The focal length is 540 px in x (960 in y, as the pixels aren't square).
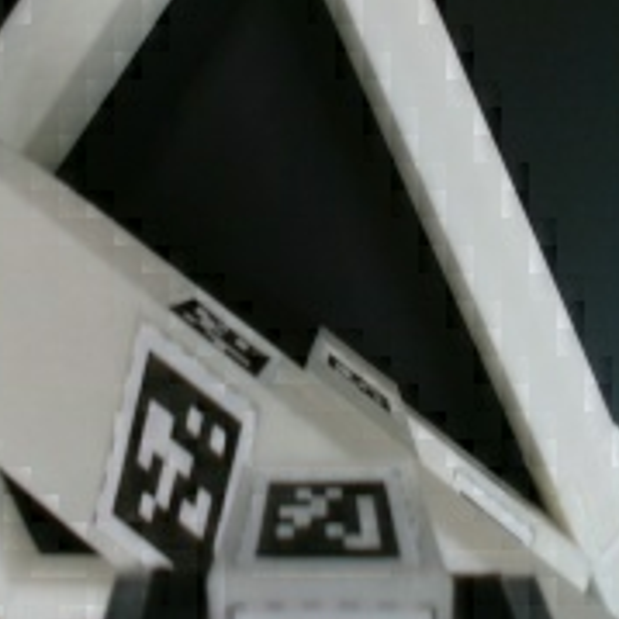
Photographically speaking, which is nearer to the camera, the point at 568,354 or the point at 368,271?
the point at 568,354

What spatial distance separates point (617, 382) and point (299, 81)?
13.0 centimetres

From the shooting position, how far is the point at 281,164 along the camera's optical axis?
19.6 cm

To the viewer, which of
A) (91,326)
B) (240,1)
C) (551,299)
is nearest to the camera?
(91,326)

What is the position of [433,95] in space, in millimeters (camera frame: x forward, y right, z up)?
(166, 37, 36)

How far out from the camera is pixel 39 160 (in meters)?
0.178

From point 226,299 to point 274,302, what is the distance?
0.018 m

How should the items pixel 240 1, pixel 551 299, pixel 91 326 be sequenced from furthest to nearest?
1. pixel 240 1
2. pixel 551 299
3. pixel 91 326

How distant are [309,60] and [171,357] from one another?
0.328ft

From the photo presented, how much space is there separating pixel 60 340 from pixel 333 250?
0.104 m

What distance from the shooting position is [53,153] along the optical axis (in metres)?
0.181

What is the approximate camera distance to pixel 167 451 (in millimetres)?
117

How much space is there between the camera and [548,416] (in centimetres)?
17.3

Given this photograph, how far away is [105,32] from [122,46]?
1.0 cm

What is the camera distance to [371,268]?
200 millimetres

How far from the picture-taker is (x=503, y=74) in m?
0.196

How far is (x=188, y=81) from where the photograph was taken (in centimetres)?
19.4

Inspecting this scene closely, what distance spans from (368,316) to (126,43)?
0.100m

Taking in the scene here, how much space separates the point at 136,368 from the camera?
11.7 cm

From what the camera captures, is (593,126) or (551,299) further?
(593,126)

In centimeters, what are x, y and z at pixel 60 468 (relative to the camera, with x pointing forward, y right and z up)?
(11.9, -5.5, -2.0)

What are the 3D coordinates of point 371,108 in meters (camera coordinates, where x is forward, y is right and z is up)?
(0.196, 0.022, 0.040)

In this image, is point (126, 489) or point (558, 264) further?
point (558, 264)
